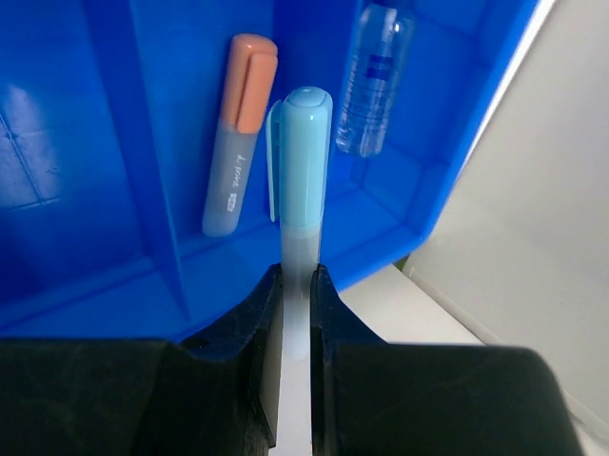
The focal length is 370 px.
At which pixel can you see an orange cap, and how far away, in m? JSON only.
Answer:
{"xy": [248, 85], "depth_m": 0.177}

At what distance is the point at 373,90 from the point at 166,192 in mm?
140

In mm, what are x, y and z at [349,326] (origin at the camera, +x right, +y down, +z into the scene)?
(8, 23, 86)

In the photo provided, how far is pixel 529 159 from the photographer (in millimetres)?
390

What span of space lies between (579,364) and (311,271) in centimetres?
40.3

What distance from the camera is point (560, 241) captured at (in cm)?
38.3

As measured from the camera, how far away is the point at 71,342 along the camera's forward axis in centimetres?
3.4

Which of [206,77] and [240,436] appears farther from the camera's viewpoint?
[206,77]

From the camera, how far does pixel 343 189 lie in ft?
0.958

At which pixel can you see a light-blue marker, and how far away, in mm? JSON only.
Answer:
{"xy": [301, 171], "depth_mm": 108}

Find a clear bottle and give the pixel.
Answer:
(376, 76)

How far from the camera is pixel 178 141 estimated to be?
0.192 meters

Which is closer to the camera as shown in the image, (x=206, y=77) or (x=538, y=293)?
(x=206, y=77)

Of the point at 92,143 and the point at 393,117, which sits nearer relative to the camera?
the point at 92,143

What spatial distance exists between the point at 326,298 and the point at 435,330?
41.1 cm

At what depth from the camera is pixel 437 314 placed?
0.493m

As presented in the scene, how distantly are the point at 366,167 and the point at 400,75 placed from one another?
0.075 meters

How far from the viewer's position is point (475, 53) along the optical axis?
0.188m

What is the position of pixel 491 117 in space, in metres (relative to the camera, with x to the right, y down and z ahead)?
(0.198, -0.120, 0.411)

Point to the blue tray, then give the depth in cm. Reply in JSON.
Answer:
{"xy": [124, 114], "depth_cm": 14.4}

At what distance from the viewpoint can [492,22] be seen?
17.7 centimetres
